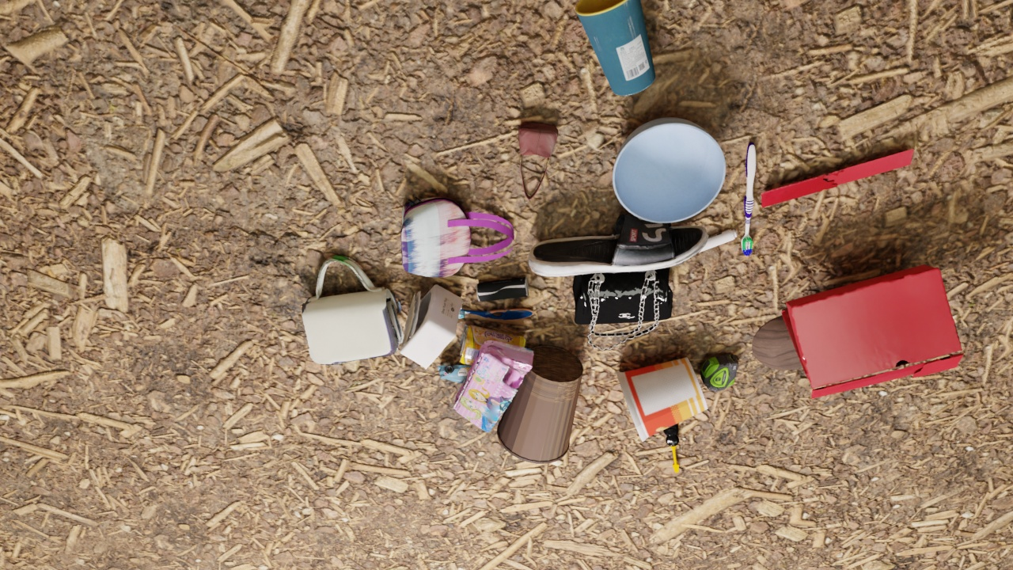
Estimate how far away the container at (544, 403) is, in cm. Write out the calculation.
Edges: (551, 345), (530, 461)
True span ≈ 20.3 cm
Apparent span = √((551 - 530)² + (461 - 345)²) = 118 px
Focal length ≈ 730 px
Distance from the camera = focal length × true span / apparent span = 730 × 20.3 / 118 = 125.6 cm
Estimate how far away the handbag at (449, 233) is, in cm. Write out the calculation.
Edges: (401, 238), (514, 238)
True span ≈ 17.2 cm
Apparent span = 514 - 401 = 113 px
Distance from the camera = focal length × true span / apparent span = 730 × 17.2 / 113 = 111.1 cm
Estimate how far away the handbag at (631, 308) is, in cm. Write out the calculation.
Edges: (575, 307), (672, 307)
True span ≈ 14.8 cm
Apparent span = 672 - 575 = 97 px
Distance from the camera = focal length × true span / apparent span = 730 × 14.8 / 97 = 111.4 cm
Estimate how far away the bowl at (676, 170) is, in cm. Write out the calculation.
Edges: (613, 170), (726, 170)
True span ≈ 15.6 cm
Apparent span = 726 - 613 = 113 px
Distance from the camera = focal length × true span / apparent span = 730 × 15.6 / 113 = 100.8 cm
